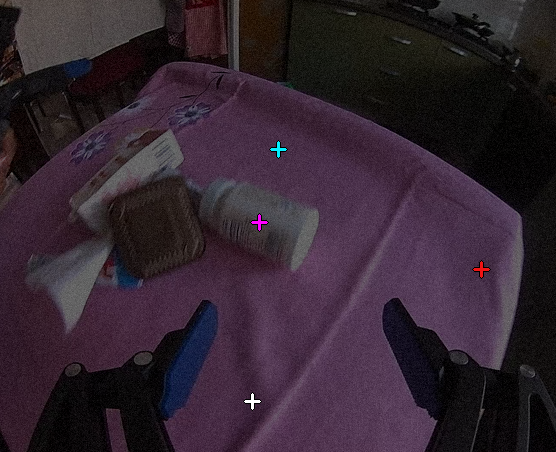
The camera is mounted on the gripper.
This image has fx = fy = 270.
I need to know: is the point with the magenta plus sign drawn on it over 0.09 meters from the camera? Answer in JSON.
{"answer": true}

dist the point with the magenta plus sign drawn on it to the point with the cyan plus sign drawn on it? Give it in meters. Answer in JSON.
{"answer_m": 0.138}

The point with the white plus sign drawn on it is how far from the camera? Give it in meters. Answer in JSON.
{"answer_m": 0.143}

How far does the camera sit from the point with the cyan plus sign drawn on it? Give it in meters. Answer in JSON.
{"answer_m": 0.284}

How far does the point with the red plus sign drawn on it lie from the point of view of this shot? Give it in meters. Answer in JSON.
{"answer_m": 0.193}

